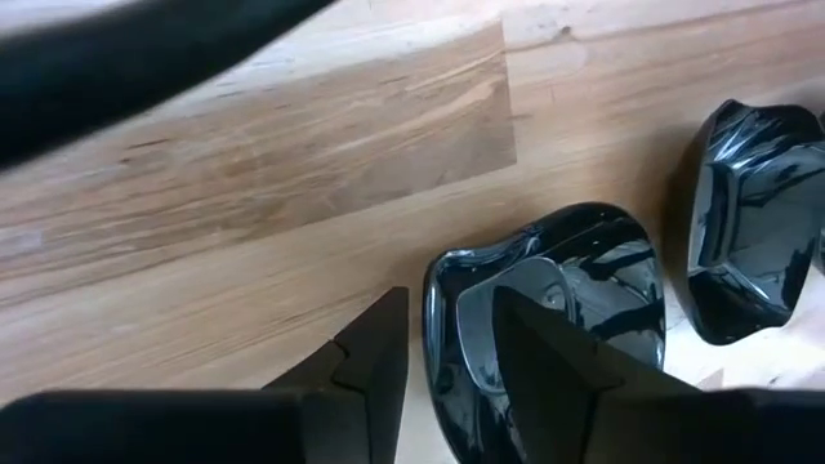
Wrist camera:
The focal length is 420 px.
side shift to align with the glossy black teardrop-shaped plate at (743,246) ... right 11 centimeters
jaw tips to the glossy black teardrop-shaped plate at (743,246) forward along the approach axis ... 5 centimeters
